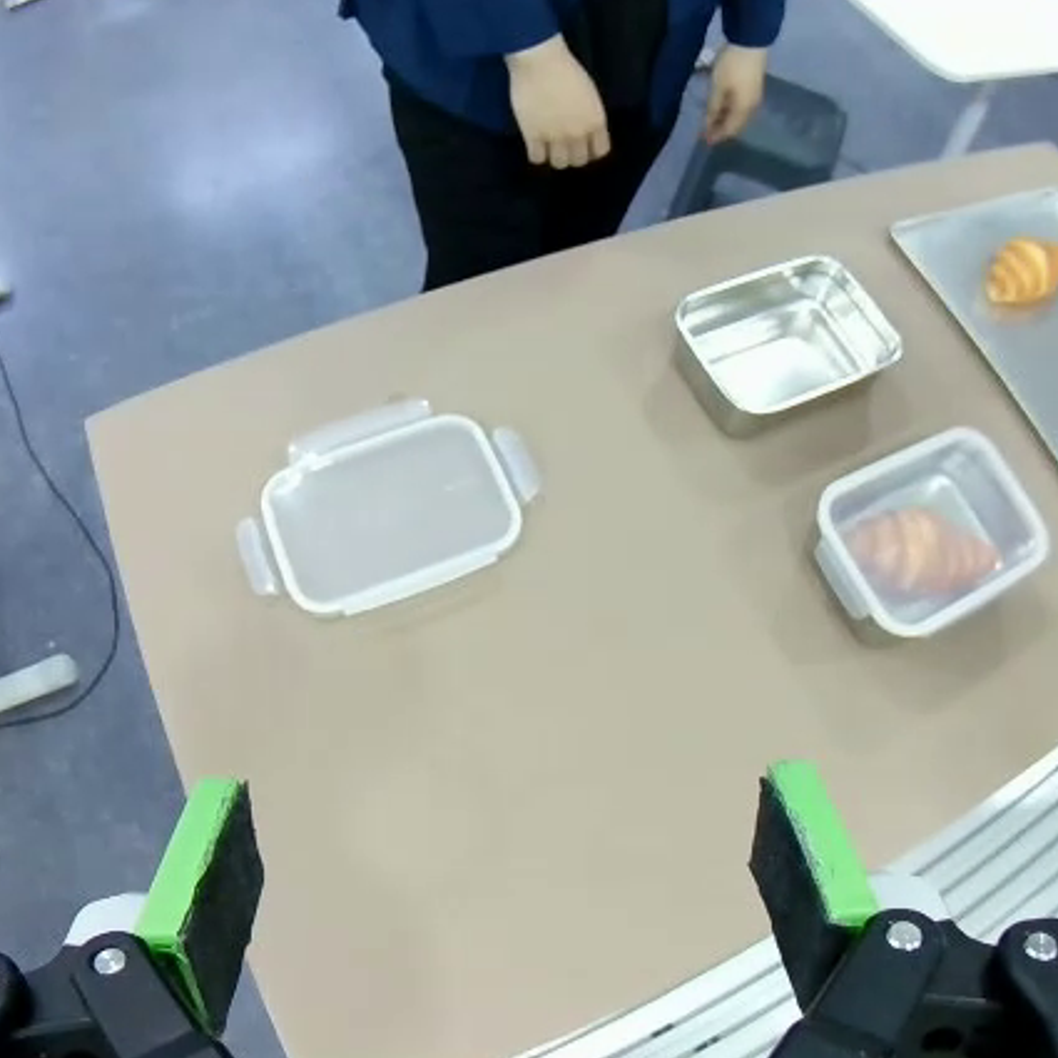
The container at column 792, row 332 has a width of 12.3 centimetres.
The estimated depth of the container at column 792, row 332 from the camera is 79.0 centimetres.
